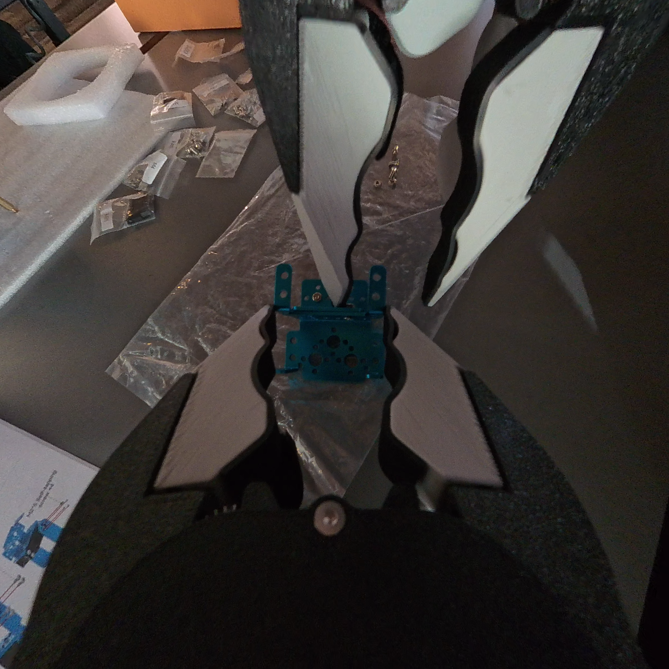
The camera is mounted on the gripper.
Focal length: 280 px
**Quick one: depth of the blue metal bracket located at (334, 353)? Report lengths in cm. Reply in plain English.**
The range from the camera to the blue metal bracket located at (334, 353) is 16.4 cm.

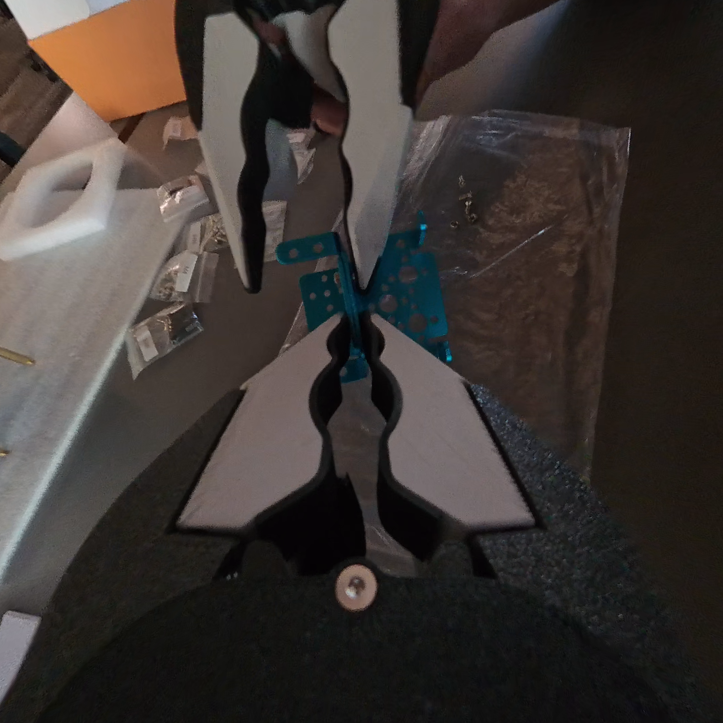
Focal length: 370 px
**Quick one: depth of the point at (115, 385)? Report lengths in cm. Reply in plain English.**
The range from the camera to the point at (115, 385) is 26.3 cm.

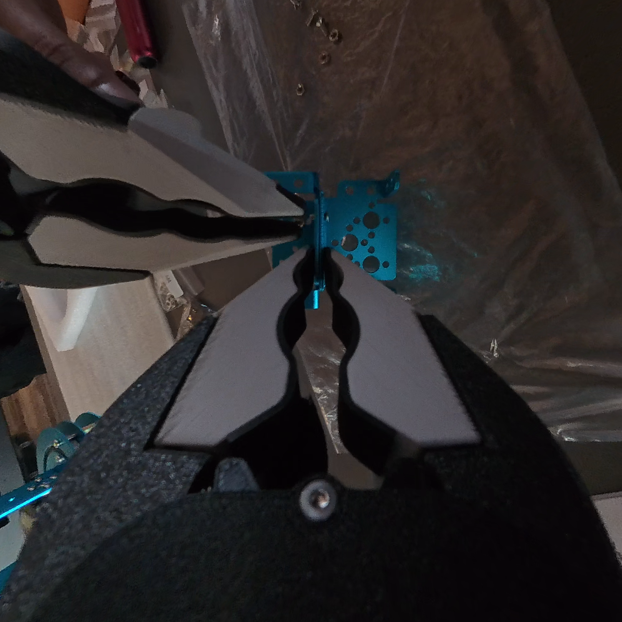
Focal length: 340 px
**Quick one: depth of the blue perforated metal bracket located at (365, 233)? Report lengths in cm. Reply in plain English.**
The range from the camera to the blue perforated metal bracket located at (365, 233) is 15.8 cm.

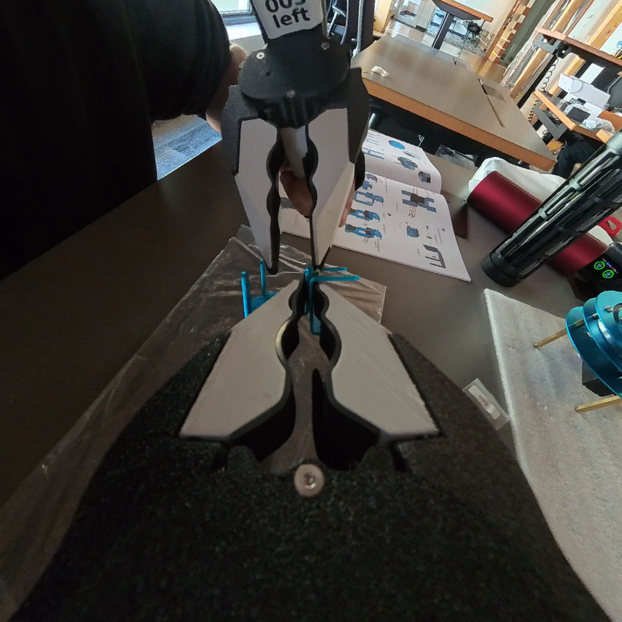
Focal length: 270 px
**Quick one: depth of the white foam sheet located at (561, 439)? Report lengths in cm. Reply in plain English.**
The range from the camera to the white foam sheet located at (561, 439) is 23.7 cm.

